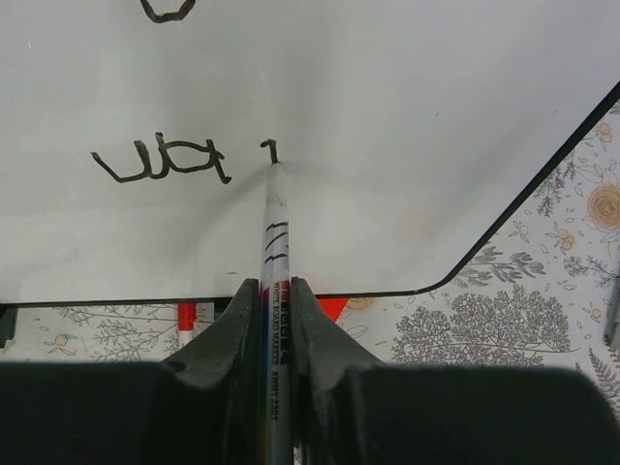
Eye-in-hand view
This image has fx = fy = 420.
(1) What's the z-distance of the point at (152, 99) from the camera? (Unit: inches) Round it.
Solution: The point at (152, 99) sits about 6 inches away.
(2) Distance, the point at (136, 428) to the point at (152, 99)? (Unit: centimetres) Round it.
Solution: Approximately 13 centimetres.
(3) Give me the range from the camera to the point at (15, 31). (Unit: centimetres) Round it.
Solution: That's 12 centimetres.
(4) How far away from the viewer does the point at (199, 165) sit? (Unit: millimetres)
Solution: Its depth is about 171 millimetres.
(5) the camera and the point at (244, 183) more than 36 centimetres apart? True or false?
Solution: False.
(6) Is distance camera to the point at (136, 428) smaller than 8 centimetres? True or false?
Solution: True.
